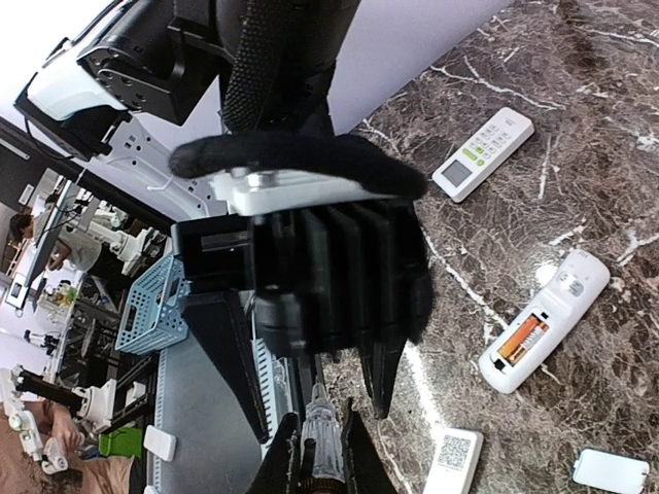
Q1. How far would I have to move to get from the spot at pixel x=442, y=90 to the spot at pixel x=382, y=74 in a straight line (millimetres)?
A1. That's roughly 141 mm.

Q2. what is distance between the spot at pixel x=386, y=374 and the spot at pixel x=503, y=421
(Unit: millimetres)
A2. My estimate is 189 mm.

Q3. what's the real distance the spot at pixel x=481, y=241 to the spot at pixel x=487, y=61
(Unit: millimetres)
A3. The distance is about 317 mm.

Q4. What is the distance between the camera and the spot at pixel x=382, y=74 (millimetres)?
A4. The camera is 595 mm from the spot at pixel x=382, y=74.

